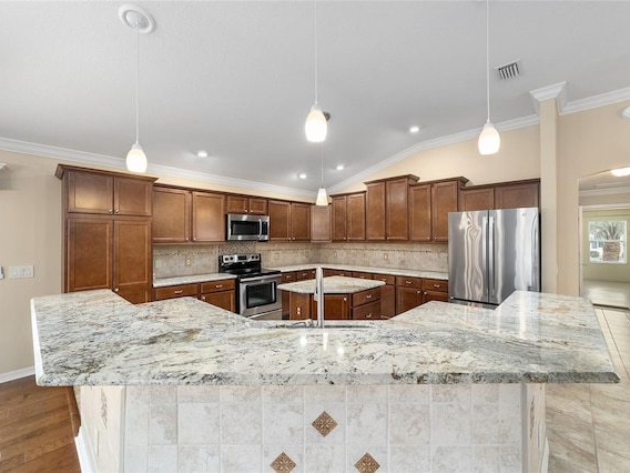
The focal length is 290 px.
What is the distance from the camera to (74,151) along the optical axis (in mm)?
3541

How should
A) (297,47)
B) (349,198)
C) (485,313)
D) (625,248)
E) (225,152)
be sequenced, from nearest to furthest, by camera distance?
(485,313), (297,47), (225,152), (349,198), (625,248)

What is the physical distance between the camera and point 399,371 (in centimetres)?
73

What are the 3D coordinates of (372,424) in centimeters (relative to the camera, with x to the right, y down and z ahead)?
(18, 58, 89)

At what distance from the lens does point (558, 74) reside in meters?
2.57

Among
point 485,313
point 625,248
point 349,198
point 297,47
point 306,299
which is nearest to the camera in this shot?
point 485,313

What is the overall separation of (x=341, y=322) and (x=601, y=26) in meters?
2.76

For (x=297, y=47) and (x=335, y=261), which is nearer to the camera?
(x=297, y=47)

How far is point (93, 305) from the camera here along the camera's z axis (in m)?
1.64

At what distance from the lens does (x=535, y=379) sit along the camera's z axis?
717 mm

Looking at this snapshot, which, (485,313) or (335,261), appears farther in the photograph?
(335,261)

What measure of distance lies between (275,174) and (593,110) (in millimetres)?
4254

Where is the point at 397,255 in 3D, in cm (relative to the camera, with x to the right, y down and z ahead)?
(146, 34, 506)

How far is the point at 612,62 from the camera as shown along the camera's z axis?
2.38 m

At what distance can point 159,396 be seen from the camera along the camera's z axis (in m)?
0.94

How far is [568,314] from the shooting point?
1364 millimetres

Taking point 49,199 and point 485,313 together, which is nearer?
point 485,313

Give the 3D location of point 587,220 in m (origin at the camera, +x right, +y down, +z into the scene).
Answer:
(7.56, -0.45, 7.78)

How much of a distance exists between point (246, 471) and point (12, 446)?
2.49 m

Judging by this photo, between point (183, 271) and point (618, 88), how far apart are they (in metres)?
5.65

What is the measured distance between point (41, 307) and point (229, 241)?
3.18 metres

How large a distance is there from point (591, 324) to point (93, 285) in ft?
13.6

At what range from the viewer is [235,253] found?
16.7 feet
